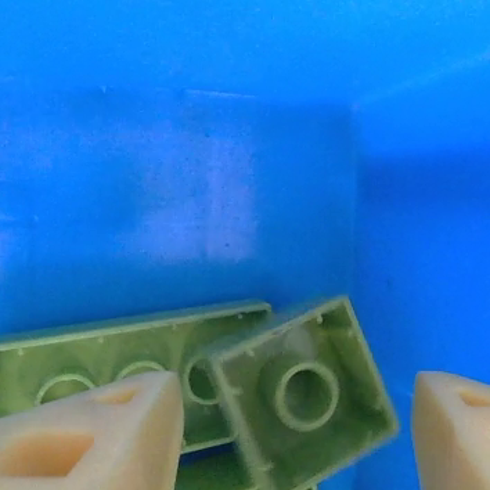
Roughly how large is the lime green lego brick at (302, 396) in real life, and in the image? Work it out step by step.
True size ≈ 3.5 cm
Opposite edges: (270, 319), (333, 472)
Apparent size = √((333 - 270)² + (472 - 319)²) = 165 px
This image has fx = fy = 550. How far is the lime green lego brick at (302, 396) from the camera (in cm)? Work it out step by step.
Distance from the camera = focal length · true size / apparent size = 550 · 3.5 / 165 = 11.7 cm
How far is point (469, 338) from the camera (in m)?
0.109
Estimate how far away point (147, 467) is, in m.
0.074
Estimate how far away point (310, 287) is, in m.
0.150
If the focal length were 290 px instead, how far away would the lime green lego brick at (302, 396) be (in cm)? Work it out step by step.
Distance from the camera = focal length · true size / apparent size = 290 · 3.5 / 165 = 6.2 cm
